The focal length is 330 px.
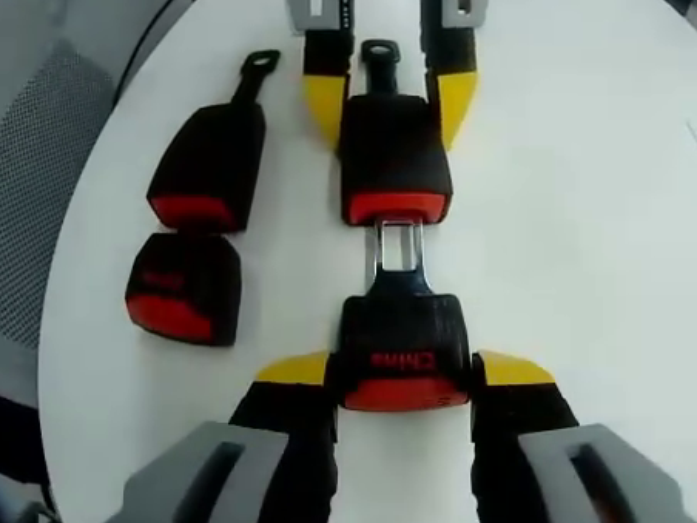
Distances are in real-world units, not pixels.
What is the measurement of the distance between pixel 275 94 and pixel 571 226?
0.690ft

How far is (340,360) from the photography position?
0.12m

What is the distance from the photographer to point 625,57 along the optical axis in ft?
0.73

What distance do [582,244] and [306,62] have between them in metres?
0.18

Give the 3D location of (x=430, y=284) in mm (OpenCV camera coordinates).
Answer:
(39, 11, 152)

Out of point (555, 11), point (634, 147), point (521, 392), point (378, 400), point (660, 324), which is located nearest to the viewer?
point (521, 392)

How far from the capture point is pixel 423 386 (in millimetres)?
110

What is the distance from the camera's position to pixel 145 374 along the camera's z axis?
0.452 feet

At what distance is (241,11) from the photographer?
25.9 cm

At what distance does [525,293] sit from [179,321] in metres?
0.16

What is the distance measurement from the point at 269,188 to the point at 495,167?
0.434ft

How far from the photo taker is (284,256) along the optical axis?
6.26 inches

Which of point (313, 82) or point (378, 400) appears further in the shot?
point (313, 82)

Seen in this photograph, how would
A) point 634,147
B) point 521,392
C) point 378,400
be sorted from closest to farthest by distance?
point 521,392 → point 378,400 → point 634,147

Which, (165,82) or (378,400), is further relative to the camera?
(165,82)

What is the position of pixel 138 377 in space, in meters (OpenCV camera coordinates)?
(-0.110, 0.063, 0.137)

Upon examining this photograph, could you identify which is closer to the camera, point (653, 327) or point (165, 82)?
point (653, 327)

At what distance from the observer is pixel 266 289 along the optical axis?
0.504 ft

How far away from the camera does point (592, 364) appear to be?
0.430 feet

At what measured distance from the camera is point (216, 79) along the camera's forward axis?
21.3cm

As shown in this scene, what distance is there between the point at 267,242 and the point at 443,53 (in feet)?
0.41

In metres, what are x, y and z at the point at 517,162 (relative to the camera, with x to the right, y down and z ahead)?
(0.103, -0.059, 0.176)

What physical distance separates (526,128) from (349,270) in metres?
0.15
